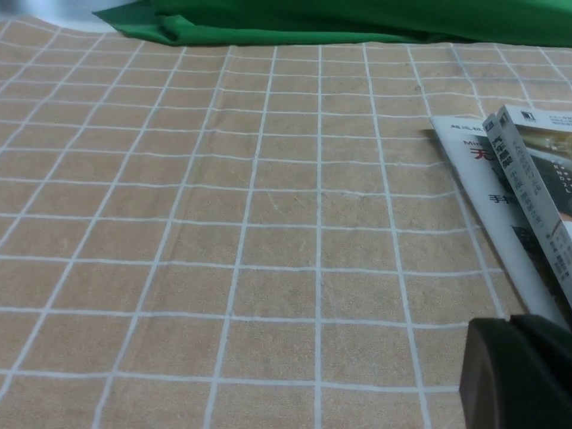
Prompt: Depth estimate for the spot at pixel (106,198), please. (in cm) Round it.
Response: Roughly 38 cm from the viewpoint.

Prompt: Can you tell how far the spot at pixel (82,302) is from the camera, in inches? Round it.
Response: Roughly 12 in from the viewpoint.

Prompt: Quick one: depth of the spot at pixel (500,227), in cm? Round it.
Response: 35 cm or so.

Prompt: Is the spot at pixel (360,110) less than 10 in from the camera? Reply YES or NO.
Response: NO

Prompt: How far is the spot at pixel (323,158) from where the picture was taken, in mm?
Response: Estimated at 425 mm.

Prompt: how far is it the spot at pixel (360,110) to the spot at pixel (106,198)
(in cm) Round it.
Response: I'd say 24 cm.

